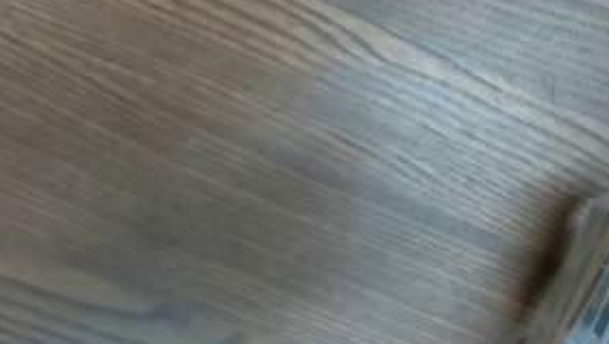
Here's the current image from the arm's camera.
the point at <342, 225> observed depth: 34.6 cm
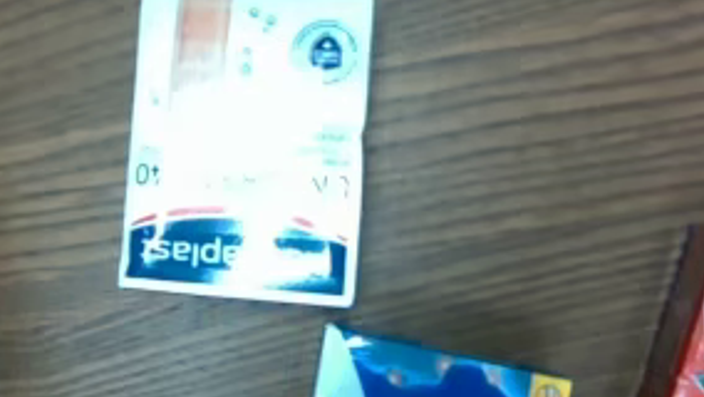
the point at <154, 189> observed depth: 26.7 cm
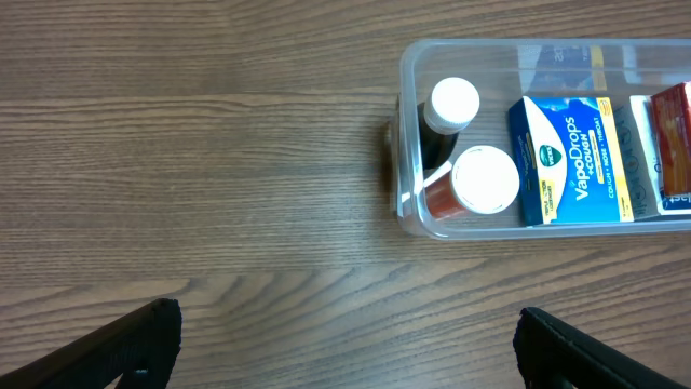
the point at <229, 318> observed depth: 27.9 cm
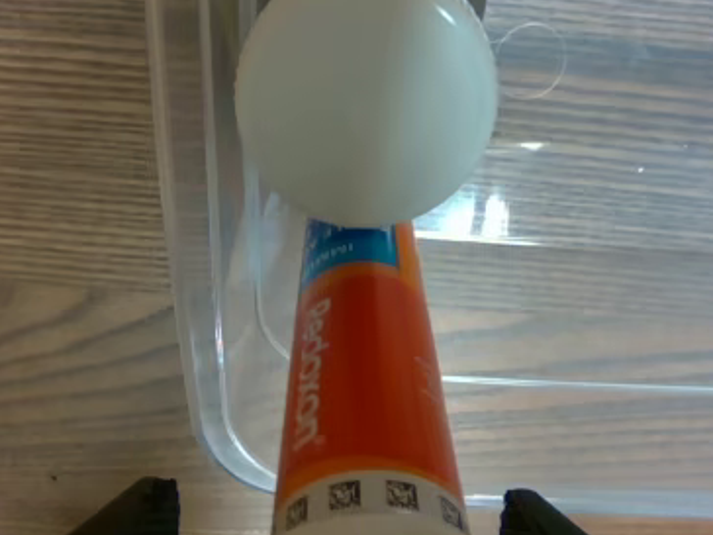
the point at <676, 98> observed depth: 18.4 cm
